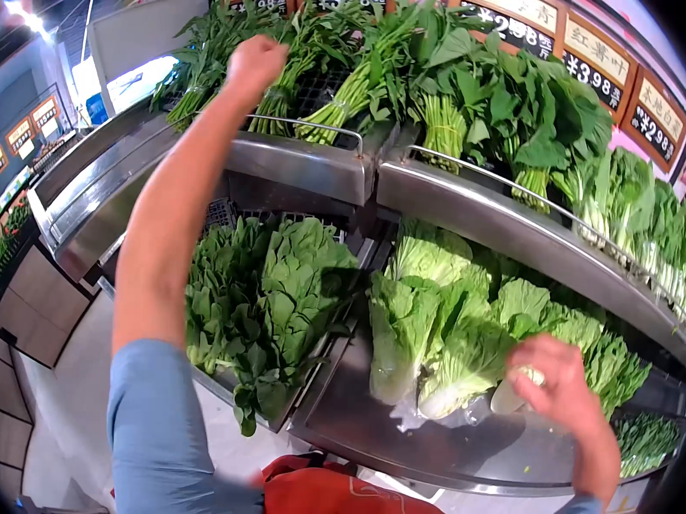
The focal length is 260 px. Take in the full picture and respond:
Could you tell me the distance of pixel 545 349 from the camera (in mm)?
189

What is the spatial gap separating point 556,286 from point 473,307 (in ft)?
0.782

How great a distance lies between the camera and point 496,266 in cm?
52.3

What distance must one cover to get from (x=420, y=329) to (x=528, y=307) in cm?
23.2

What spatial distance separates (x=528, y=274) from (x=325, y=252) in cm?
45.4

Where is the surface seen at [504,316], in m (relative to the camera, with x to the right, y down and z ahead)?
(0.308, 0.112, 0.424)

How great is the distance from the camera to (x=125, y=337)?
0.494ft

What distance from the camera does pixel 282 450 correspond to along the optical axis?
104.5 cm

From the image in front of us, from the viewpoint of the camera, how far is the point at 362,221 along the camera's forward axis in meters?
0.749

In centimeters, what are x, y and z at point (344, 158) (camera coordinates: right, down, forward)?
(0.2, -13.5, 34.5)

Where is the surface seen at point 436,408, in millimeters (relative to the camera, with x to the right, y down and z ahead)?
(195, 308, 450)

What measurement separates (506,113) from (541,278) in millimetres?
355

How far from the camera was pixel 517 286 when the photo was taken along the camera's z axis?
42.3 centimetres

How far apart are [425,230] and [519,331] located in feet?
0.906

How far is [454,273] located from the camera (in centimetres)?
50.6

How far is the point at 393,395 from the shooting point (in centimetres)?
47.0

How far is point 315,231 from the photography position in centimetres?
58.8

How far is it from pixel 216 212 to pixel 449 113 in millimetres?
600
